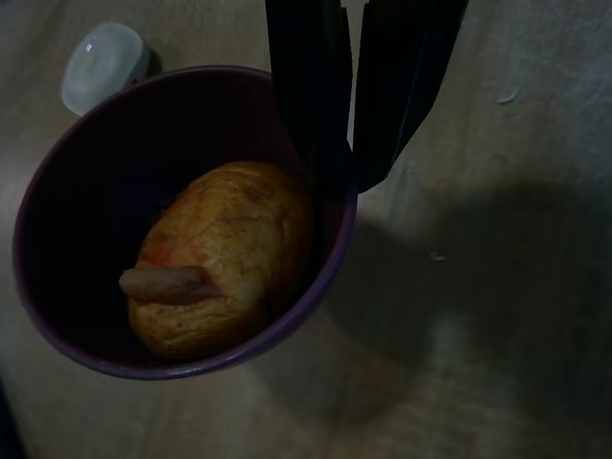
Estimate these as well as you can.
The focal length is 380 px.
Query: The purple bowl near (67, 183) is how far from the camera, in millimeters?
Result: about 123 millimetres
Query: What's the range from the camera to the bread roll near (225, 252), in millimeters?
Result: about 104 millimetres
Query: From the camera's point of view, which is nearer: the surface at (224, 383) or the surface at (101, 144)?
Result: the surface at (101, 144)
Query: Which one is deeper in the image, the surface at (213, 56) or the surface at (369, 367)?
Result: the surface at (213, 56)
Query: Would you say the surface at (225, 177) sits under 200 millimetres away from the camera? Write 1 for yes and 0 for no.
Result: 1
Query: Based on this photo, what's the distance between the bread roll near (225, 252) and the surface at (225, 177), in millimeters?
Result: about 28 millimetres
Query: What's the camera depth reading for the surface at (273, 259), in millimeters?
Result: about 111 millimetres
